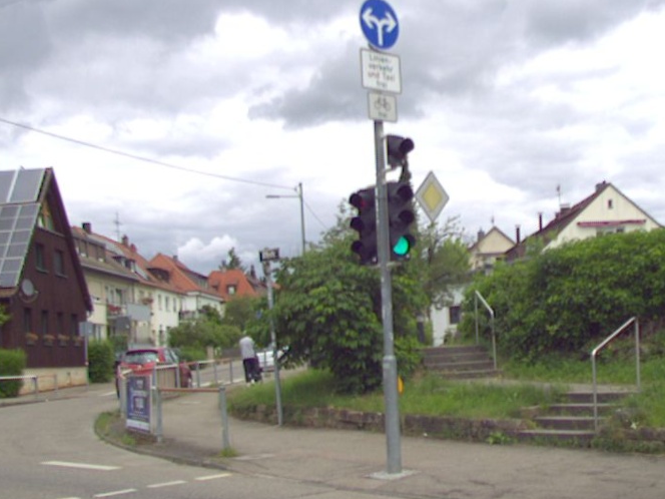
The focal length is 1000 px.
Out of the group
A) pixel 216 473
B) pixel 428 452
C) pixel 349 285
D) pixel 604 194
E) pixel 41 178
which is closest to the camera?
pixel 216 473

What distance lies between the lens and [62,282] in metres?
46.0

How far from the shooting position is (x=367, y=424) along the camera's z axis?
14802 millimetres

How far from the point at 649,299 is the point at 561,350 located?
1.61m

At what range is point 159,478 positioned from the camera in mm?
12644

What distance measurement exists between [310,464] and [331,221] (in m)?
28.9

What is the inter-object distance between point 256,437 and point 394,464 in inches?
225

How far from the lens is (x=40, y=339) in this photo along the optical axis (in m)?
42.9

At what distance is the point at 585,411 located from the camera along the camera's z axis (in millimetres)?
12833

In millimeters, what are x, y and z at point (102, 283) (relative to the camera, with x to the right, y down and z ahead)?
(-15219, 2292, 67416)

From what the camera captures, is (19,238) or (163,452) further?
(19,238)

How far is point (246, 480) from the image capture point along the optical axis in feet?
38.7

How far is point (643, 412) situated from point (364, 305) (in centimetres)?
499

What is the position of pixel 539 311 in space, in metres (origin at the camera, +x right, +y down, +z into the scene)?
(3.44, 0.99, 16.41)

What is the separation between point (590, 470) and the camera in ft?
35.5

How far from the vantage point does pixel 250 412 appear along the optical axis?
17593 mm

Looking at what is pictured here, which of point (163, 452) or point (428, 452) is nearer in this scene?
point (428, 452)

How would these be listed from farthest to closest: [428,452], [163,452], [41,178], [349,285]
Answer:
[41,178], [349,285], [163,452], [428,452]

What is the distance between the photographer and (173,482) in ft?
39.7

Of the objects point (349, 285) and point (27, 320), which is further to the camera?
point (27, 320)

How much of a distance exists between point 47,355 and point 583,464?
3520 centimetres

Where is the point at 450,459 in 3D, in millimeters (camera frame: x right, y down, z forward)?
(1480, 2547, 12242)

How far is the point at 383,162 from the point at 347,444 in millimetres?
4823
